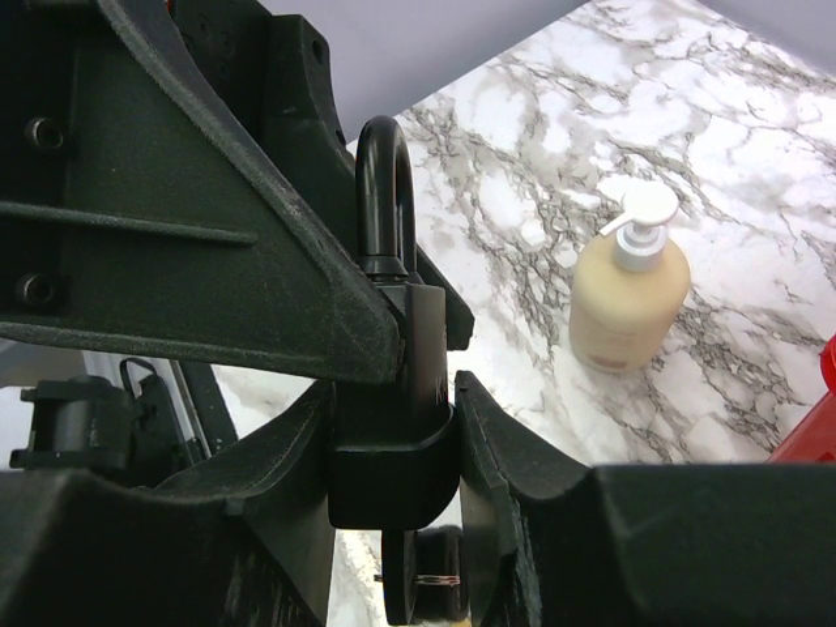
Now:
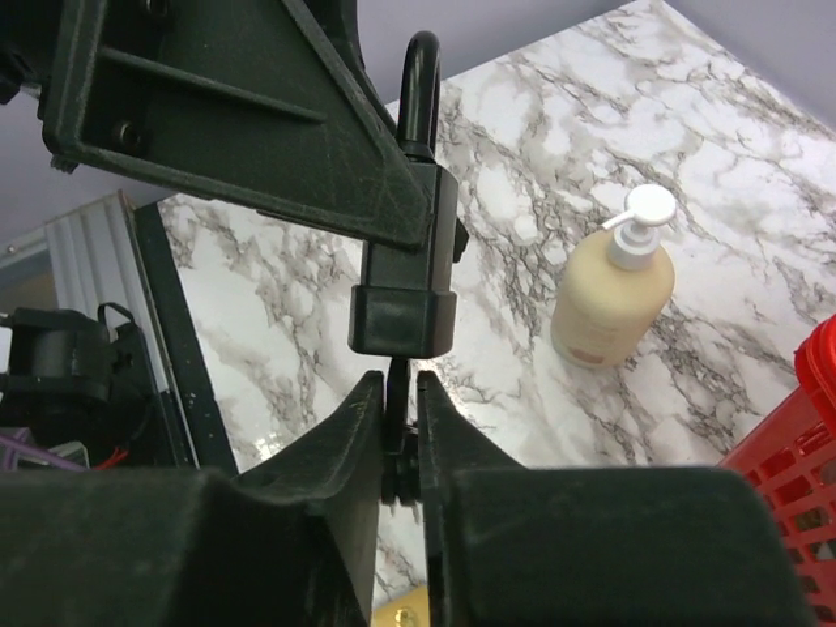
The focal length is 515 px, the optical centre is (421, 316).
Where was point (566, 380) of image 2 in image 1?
[591, 388]
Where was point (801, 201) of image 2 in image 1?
[826, 168]
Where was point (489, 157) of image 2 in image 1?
[488, 164]
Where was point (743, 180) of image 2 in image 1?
[759, 154]
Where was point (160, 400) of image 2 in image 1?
[187, 448]
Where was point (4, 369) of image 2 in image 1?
[25, 445]
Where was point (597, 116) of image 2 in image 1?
[596, 107]
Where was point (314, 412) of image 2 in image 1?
hidden
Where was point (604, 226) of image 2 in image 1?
[603, 232]
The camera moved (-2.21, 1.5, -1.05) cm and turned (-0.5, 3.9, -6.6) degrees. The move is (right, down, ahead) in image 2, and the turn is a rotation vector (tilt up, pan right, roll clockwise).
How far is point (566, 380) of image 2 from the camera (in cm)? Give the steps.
Match in image 1: (591, 388)
Lens distortion: small
With the camera's turn undone = (591, 388) rotated by (0.5, -3.9, 6.6) degrees = (544, 399)
Shift in x = 544 - 566 = -22 px
Pixels from centre = 544 - 421 = 123 px
Depth = (focal length × move right - pixels from centre × move ahead) / shift = (515 × (-2.21) - 123 × (-1.05)) / (-22) = (-1138.15 - (-129.15)) / (-22) = -1009 / (-22) = 45.9 cm
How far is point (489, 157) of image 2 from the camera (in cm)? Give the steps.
Match in image 1: (488, 164)
Lens distortion: small
With the camera's turn undone = (488, 164) rotated by (0.5, -3.9, 6.6) degrees = (470, 167)
Shift in x = 470 - 489 = -19 px
Pixels from centre = 470 - 421 = 49 px
Depth = (focal length × move right - pixels from centre × move ahead) / shift = (515 × (-2.21) - 49 × (-1.05)) / (-19) = (-1138.15 - (-51.45)) / (-19) = -1086.7 / (-19) = 57.2 cm
